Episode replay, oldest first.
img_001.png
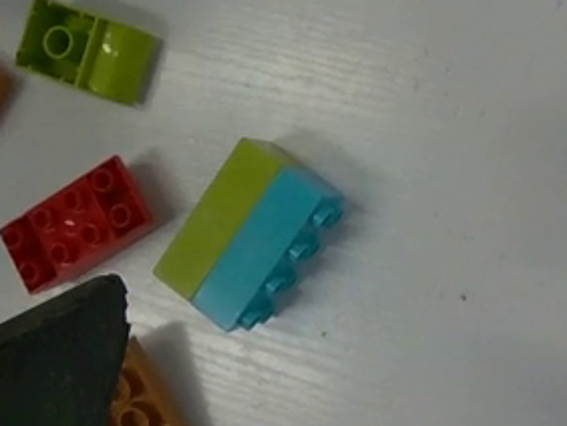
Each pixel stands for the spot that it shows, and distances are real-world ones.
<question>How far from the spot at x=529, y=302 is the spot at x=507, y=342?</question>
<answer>0.7 inches.</answer>
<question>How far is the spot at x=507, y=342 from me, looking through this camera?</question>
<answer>11.7 inches.</answer>
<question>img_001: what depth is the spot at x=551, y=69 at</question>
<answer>11.4 inches.</answer>
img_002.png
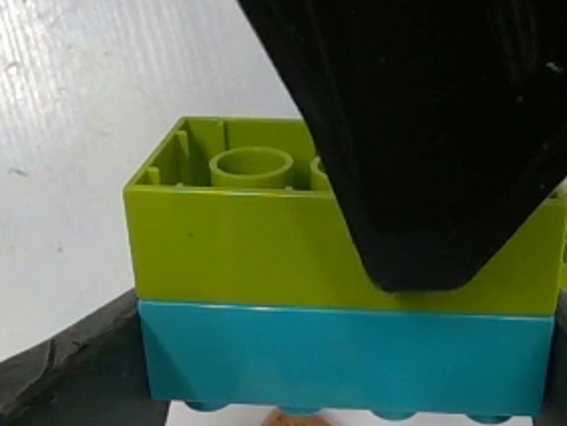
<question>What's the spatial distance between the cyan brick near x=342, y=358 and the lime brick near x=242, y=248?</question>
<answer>0.9 inches.</answer>
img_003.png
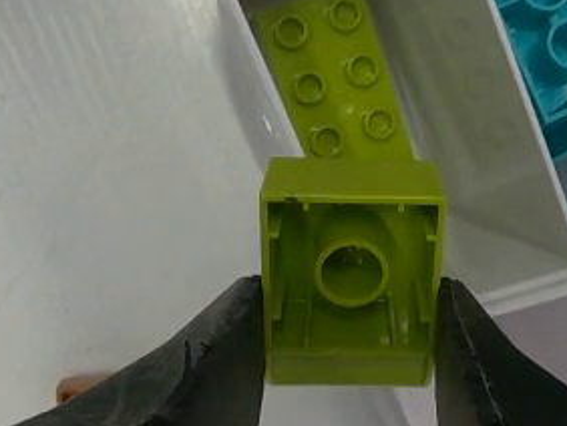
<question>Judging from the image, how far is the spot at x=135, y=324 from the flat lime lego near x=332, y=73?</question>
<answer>3.9 inches.</answer>
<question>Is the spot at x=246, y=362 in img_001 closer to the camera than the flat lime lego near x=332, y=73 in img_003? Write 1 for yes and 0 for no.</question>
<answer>0</answer>
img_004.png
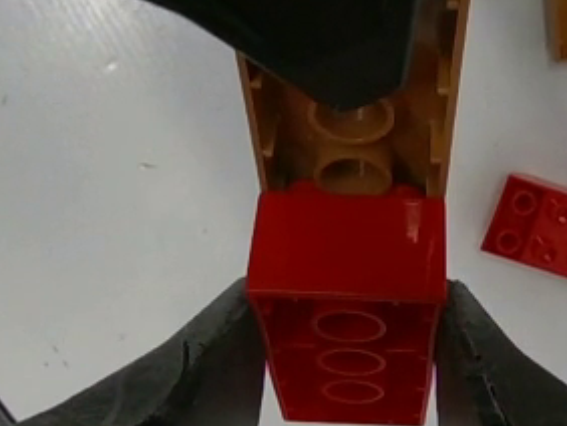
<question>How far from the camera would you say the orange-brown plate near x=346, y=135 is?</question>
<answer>4.8 inches.</answer>
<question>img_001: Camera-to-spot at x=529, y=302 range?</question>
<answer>11.6 inches.</answer>
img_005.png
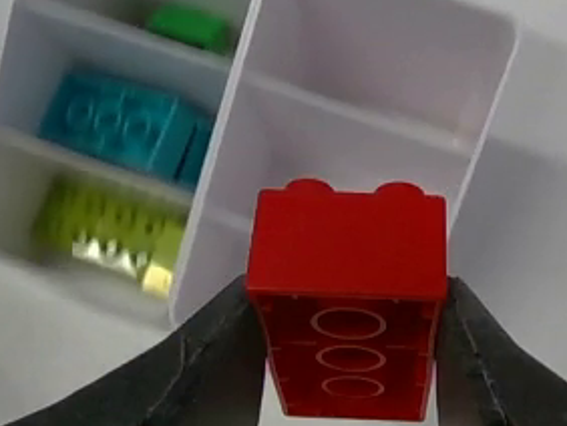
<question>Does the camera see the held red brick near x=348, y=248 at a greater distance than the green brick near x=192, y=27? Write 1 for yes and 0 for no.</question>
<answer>0</answer>
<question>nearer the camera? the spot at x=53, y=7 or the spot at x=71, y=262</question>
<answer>The spot at x=53, y=7.</answer>
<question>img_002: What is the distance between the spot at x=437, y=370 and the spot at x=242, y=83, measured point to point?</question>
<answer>8.7 inches.</answer>
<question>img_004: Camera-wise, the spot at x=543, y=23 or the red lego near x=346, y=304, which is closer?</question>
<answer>The red lego near x=346, y=304.</answer>
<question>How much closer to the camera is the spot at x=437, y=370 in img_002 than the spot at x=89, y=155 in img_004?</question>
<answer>7.8 inches.</answer>
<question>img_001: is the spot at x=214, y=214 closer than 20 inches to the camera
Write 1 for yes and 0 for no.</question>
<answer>1</answer>
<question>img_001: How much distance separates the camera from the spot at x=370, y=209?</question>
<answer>12.3 inches.</answer>
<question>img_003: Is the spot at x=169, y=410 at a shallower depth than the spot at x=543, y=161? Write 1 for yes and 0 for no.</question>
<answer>1</answer>
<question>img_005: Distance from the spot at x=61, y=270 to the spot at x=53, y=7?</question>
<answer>5.4 inches.</answer>
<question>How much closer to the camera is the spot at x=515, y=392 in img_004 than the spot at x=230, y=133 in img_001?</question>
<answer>9.6 inches.</answer>
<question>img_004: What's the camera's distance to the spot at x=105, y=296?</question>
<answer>13.2 inches.</answer>
